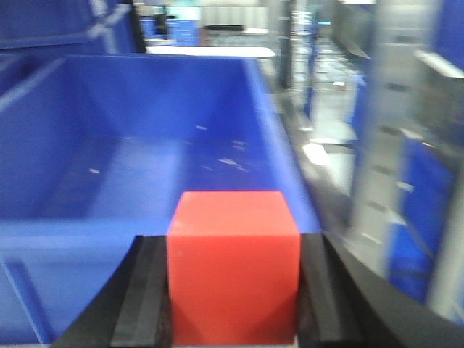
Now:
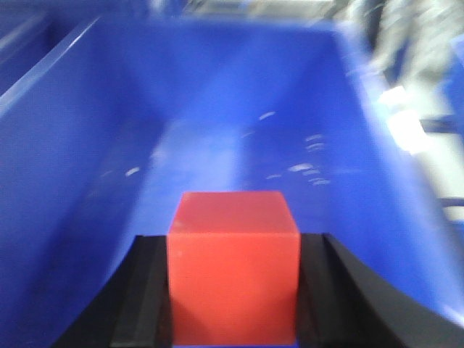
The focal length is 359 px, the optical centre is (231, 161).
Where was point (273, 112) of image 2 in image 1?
[206, 126]
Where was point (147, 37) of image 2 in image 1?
[104, 70]
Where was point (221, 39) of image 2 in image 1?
[161, 71]
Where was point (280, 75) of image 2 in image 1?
[208, 97]
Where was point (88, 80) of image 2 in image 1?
[58, 100]
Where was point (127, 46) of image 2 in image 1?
[88, 77]
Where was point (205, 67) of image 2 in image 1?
[150, 92]
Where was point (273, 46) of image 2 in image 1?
[200, 75]
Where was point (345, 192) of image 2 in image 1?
[254, 168]
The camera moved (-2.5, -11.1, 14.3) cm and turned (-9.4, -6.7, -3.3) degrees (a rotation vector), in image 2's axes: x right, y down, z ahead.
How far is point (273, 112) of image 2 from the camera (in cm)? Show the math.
In image 1: (206, 126)
Lens distortion: small
Corrected for the turn = (206, 126) rotated by (9.4, 6.7, 3.3) degrees = (252, 65)
Parallax in y = 65 - 112 = -47 px
Pixels from centre = 65 - 161 = -96 px
Depth = (focal length * move down - pixels from centre * move ahead) / parallax = (359 * (-11.1) - (-96) * 14.3) / (-47) = (-3984.9 - (-1372.8)) / (-47) = -2612.1 / (-47) = 55.6 cm
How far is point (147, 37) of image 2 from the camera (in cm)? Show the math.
In image 1: (104, 70)
Lens distortion: small
Corrected for the turn = (104, 70) rotated by (9.4, 6.7, 3.3) degrees = (151, 2)
Parallax in y = 2 - 37 = -35 px
Pixels from centre = 2 - 161 = -159 px
Depth = (focal length * move down - pixels from centre * move ahead) / parallax = (359 * (-11.1) - (-159) * 14.3) / (-35) = (-3984.9 - (-2273.7)) / (-35) = -1711.2 / (-35) = 48.9 cm
